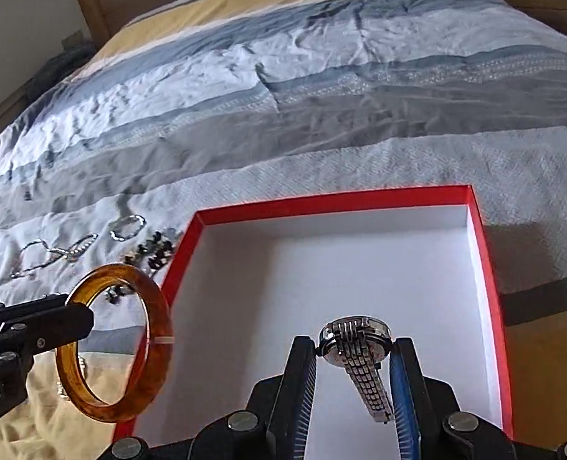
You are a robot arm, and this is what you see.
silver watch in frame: Yes.
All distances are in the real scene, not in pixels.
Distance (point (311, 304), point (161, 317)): 0.117 metres.
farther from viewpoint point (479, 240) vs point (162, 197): Point (162, 197).
